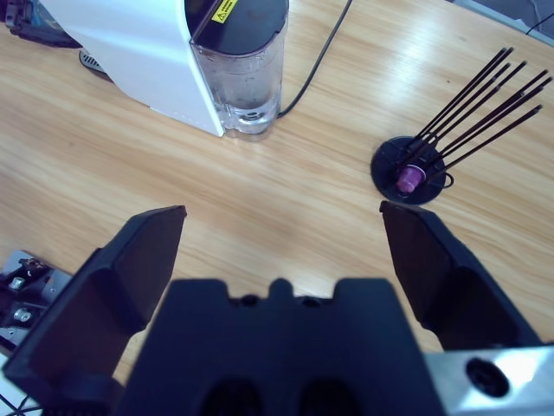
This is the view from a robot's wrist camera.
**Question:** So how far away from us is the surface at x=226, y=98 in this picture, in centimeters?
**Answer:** 30.1 cm

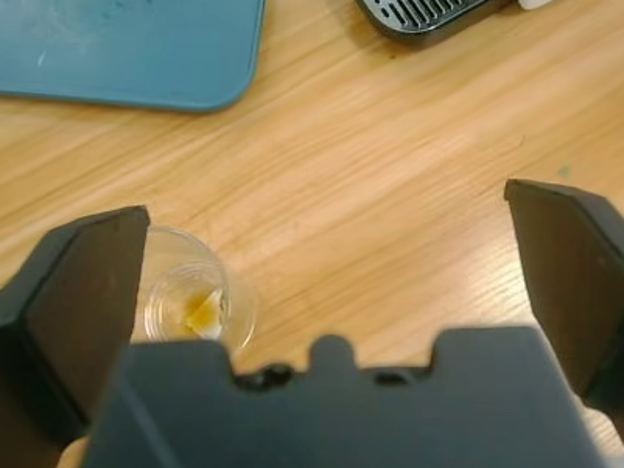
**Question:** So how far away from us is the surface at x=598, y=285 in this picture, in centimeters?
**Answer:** 8.1 cm

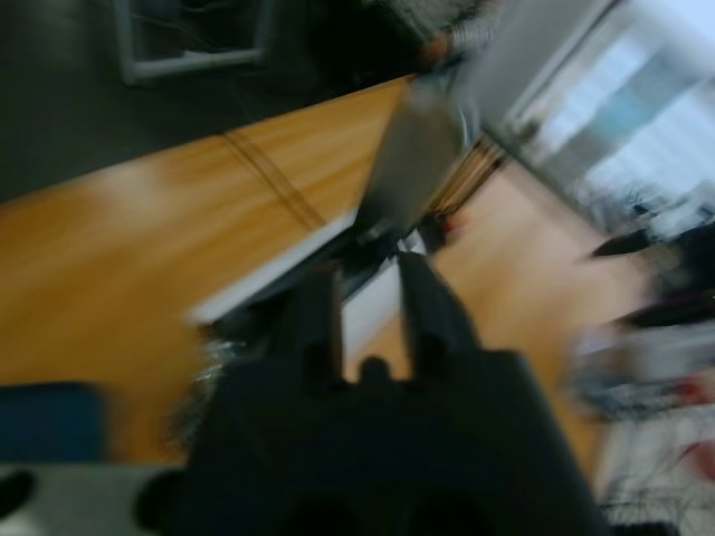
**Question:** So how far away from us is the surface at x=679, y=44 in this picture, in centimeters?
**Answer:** 147.1 cm

